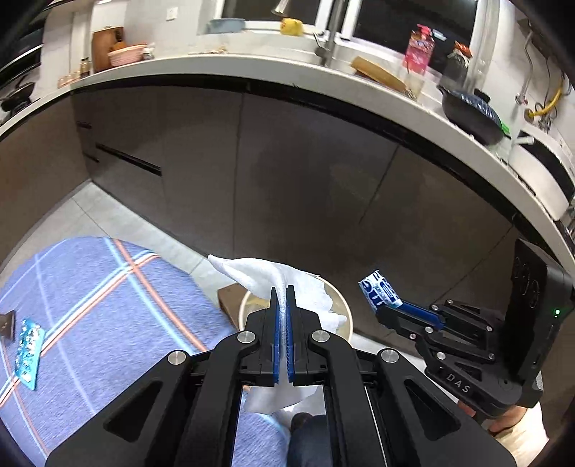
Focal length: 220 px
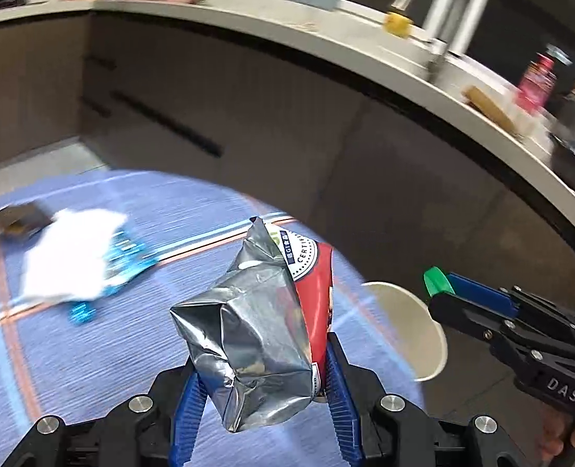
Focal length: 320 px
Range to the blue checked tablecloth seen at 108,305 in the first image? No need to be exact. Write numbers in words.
Twenty centimetres.
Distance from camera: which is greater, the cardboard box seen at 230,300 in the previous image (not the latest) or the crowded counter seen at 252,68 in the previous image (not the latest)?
The cardboard box.
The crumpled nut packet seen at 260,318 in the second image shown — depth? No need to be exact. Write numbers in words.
Nine centimetres.
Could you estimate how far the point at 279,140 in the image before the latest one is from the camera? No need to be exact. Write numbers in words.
Forty-three centimetres.
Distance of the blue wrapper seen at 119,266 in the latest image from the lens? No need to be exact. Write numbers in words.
Twenty-five centimetres.
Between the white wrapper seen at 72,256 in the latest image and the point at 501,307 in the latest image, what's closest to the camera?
The point at 501,307 in the latest image.
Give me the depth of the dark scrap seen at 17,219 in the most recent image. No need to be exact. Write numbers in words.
Twenty-three centimetres.
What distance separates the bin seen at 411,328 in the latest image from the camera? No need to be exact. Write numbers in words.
Fifty-three centimetres.
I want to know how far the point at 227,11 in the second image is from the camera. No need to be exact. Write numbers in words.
Sixty-eight centimetres.
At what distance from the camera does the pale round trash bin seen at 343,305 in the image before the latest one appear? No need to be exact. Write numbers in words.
Thirty-seven centimetres.
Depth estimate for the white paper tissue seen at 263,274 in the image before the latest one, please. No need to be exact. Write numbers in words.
Fifteen centimetres.
